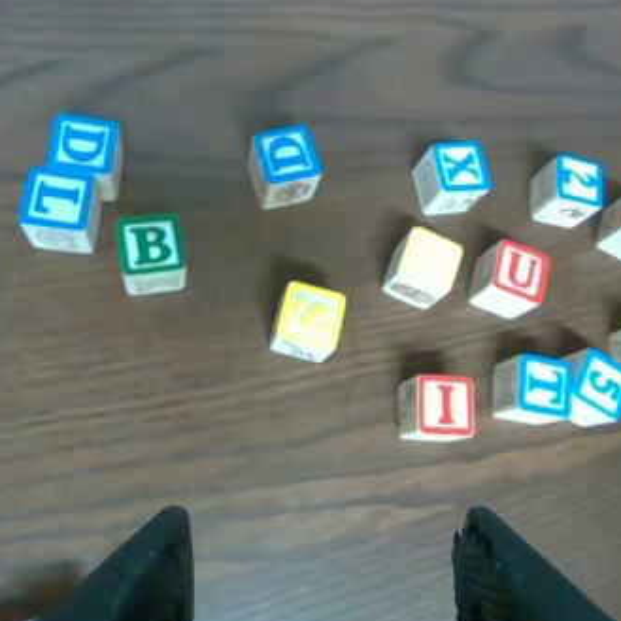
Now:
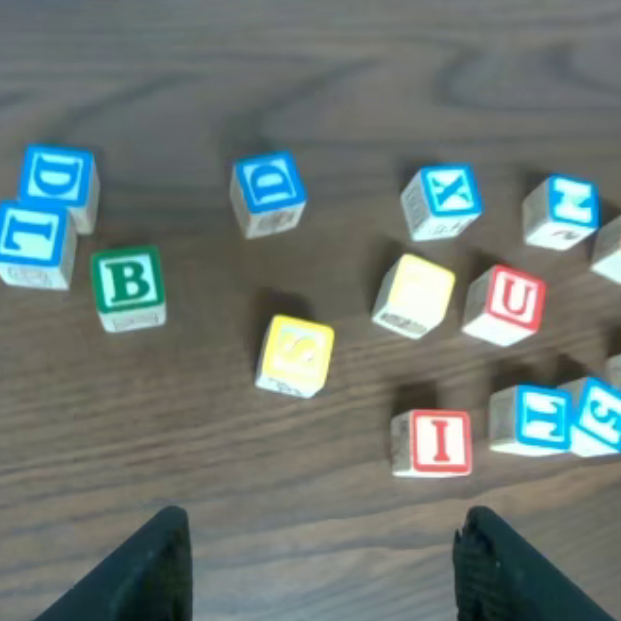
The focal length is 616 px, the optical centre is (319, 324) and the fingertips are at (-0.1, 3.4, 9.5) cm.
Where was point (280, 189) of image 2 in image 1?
[297, 161]
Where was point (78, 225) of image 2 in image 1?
[103, 192]
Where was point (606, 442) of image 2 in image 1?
[605, 411]
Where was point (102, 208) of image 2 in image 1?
[126, 177]
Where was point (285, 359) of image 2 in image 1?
[299, 323]
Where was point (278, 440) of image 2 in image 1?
[290, 402]
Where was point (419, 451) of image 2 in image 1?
[425, 414]
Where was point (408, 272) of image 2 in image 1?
[418, 244]
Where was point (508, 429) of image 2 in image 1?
[511, 396]
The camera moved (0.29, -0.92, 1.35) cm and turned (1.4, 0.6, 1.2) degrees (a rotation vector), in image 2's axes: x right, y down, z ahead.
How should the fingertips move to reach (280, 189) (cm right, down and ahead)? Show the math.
Same point in image 1: (297, 161)
Lens distortion: small
Corrected for the turn = (297, 161) rotated by (-1.4, -0.6, -1.2) degrees = (287, 177)
Disparity in y = 177 - 189 = -12 px
Pixels from centre = 177 - 324 = -147 px
Depth = (focal length * move down - pixels from centre * move ahead) / disparity = (616 * (-0.92) - (-147) * 1.35) / (-12) = (-566.72 - (-198.45)) / (-12) = -368.27 / (-12) = 30.7 cm
Right of the camera = (x - centre x) * depth / focal length = (280 - 319) * 30.7 / 616 = -1.9 cm
Down from the camera = (y - centre y) * depth / focal length = (189 - 324) * 30.7 / 616 = -6.7 cm
Offset = (right, down, depth) - fingertips = (-1.9, -6.7, 30.7) - (-0.1, 3.4, 9.5) = (-1.8, -10.1, 21.2) cm
Would the fingertips close on that exact spot? no
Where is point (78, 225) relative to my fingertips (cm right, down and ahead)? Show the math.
Same point in image 1: (103, 192)
Lens distortion: small
Corrected for the turn = (103, 192) rotated by (-1.4, -0.6, -1.2) degrees = (94, 212)
Disparity in x = 94 - 78 = 16 px
Pixels from centre = 94 - 319 = -225 px
Depth = (focal length * move right - pixels from centre * move ahead) / disparity = (616 * 0.29 - (-225) * 1.35) / 16 = (178.64 - (-303.75)) / 16 = 482.39 / 16 = 30.1 cm
Right of the camera = (x - centre x) * depth / focal length = (78 - 319) * 30.1 / 616 = -11.8 cm
Down from the camera = (y - centre y) * depth / focal length = (225 - 324) * 30.1 / 616 = -4.8 cm
Offset = (right, down, depth) - fingertips = (-11.8, -4.8, 30.1) - (-0.1, 3.4, 9.5) = (-11.7, -8.2, 20.6) cm
Would the fingertips close on that exact spot? no
